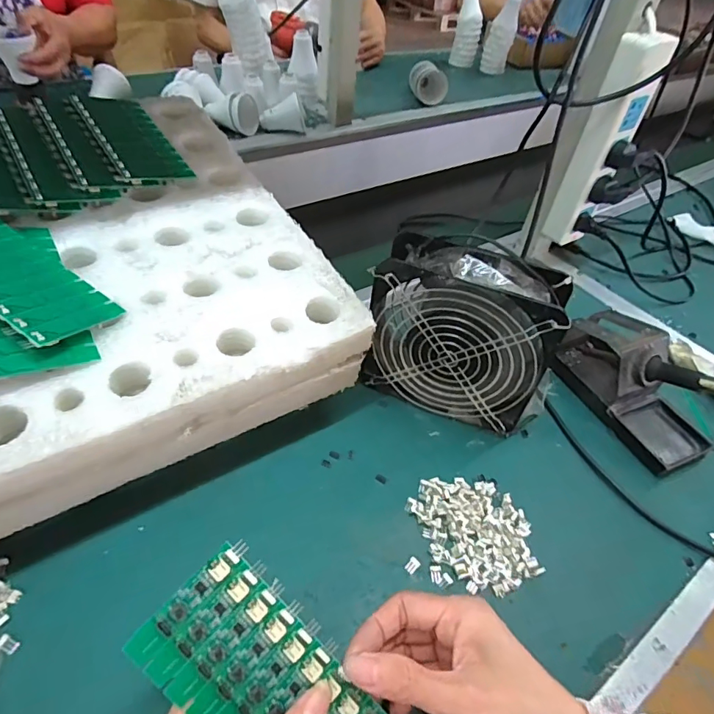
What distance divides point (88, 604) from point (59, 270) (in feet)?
0.74

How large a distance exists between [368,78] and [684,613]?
4.141 feet

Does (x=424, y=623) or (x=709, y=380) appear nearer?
(x=424, y=623)

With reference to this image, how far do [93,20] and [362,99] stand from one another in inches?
21.49

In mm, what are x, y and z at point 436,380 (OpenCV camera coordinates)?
(71, 20, 421)

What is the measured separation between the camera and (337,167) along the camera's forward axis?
73.4cm

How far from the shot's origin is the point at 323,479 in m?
0.39

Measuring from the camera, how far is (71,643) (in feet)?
0.98

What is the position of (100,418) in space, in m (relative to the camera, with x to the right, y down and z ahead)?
(-0.150, 0.036, 0.277)

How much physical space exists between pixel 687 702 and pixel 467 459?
3.533ft

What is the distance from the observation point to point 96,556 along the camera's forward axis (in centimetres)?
32.9

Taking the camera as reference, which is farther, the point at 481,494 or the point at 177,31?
the point at 177,31

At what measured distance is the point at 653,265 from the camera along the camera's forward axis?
0.68 metres

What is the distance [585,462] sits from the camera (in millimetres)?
426

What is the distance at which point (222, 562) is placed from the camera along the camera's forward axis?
0.774 ft

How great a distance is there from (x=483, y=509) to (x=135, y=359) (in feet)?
0.92

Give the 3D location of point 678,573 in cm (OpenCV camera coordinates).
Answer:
(24.5, 16.5, 36.3)

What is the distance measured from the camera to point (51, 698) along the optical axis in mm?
283

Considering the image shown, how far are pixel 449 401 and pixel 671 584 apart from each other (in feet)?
0.71

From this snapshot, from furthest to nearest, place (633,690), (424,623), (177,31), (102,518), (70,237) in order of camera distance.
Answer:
1. (177,31)
2. (102,518)
3. (70,237)
4. (633,690)
5. (424,623)

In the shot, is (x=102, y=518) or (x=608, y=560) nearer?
(x=608, y=560)

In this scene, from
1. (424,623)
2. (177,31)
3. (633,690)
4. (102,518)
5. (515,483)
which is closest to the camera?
(424,623)

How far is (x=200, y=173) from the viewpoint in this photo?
1.444ft
